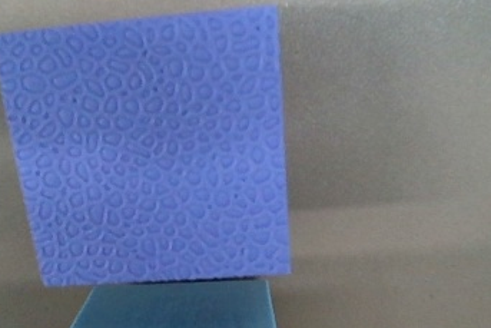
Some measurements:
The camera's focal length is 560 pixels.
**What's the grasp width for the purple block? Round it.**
6 centimetres

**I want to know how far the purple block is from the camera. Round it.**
12 centimetres

